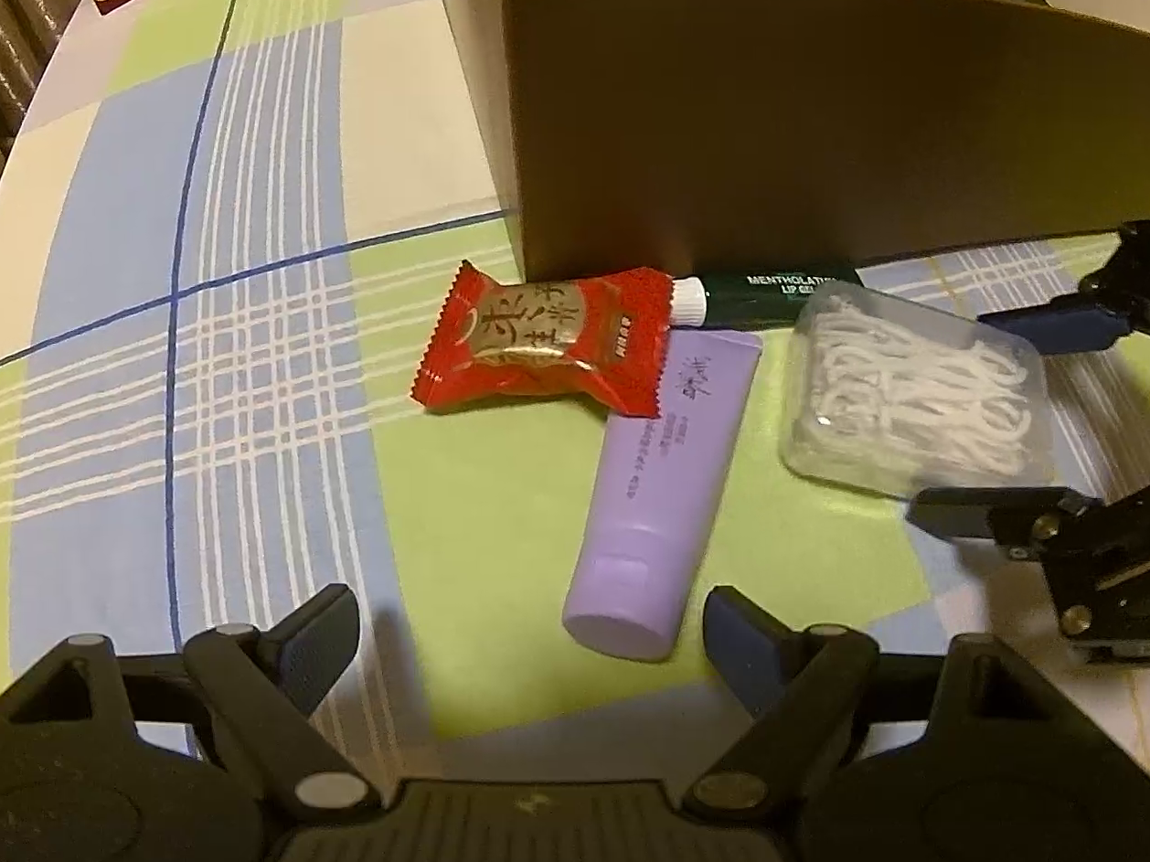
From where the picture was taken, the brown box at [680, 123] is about 15.0 cm away.
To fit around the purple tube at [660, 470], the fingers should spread 3.3 cm.
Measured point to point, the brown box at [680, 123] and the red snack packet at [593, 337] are 6.3 cm apart.
